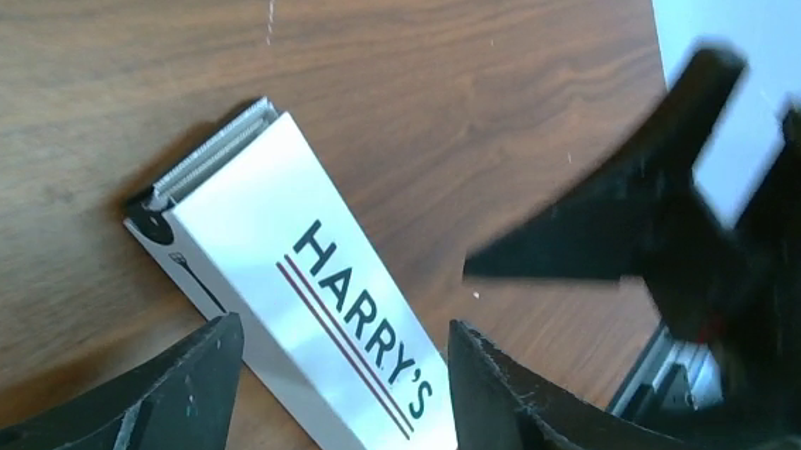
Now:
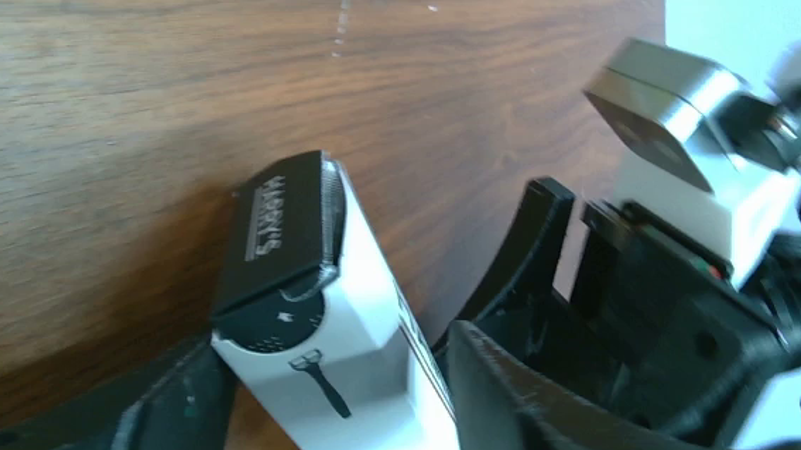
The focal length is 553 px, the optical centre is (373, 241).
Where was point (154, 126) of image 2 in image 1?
[93, 112]
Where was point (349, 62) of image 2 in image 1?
[284, 46]
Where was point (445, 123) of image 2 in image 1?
[397, 97]
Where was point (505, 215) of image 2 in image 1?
[477, 182]
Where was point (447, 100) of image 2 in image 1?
[395, 76]
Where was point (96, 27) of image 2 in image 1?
[30, 32]
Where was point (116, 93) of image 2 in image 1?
[54, 86]
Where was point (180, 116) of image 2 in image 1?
[117, 103]
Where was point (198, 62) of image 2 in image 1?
[130, 56]
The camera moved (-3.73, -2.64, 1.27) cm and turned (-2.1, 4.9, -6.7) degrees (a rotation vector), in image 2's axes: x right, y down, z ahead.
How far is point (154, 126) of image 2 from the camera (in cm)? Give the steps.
Same point in image 1: (93, 112)
Lens distortion: small
Corrected for the turn = (93, 112) rotated by (2.1, -4.9, 6.7) degrees = (47, 47)
Disparity in x = 47 - 154 = -107 px
Pixels from centre = 47 - 373 = -326 px
Depth = (focal length * move right - pixels from centre * move ahead) / disparity = (553 * (-3.73) - (-326) * 1.27) / (-107) = (-2062.69 - (-414.02)) / (-107) = -1648.67 / (-107) = 15.4 cm
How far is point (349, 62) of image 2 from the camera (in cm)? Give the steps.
Same point in image 1: (284, 46)
Lens distortion: small
Corrected for the turn = (284, 46) rotated by (2.1, -4.9, 6.7) degrees = (259, 7)
Disparity in x = 259 - 349 = -90 px
Pixels from centre = 259 - 373 = -114 px
Depth = (focal length * move right - pixels from centre * move ahead) / disparity = (553 * (-3.73) - (-114) * 1.27) / (-90) = (-2062.69 - (-144.78)) / (-90) = -1917.91 / (-90) = 21.3 cm
